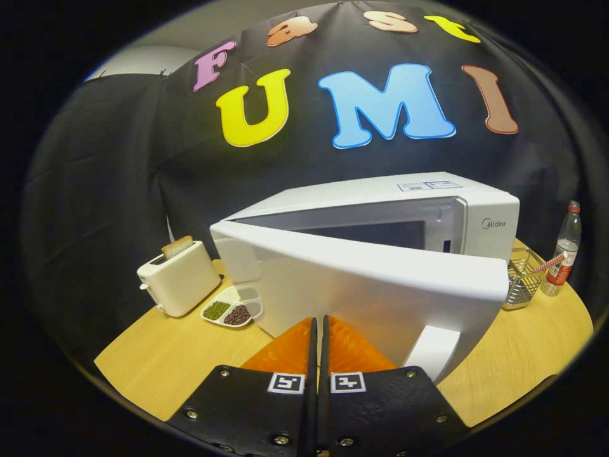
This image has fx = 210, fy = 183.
1. In terms of distance to the camera, which is greater: the point at (264, 375) or the half-open microwave door seen at (382, 298)?
The half-open microwave door seen at (382, 298)
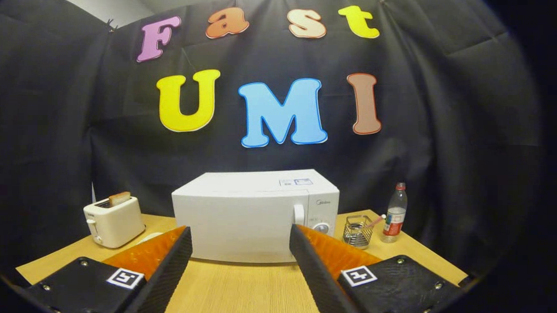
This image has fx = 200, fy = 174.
2. In terms of distance to the camera, which is greater: the point at (295, 34) or the point at (307, 193)?
The point at (295, 34)
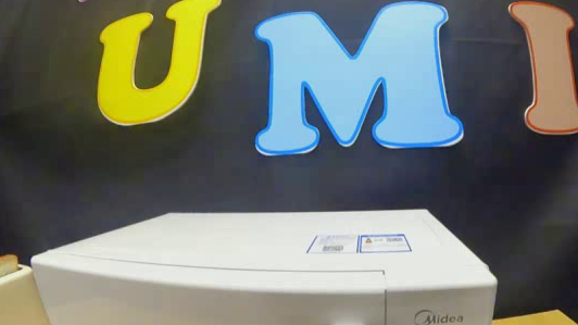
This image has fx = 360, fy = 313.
3. In terms of distance to the camera, which is greater: the white microwave seen at (250, 324) or the point at (275, 85)?
The point at (275, 85)
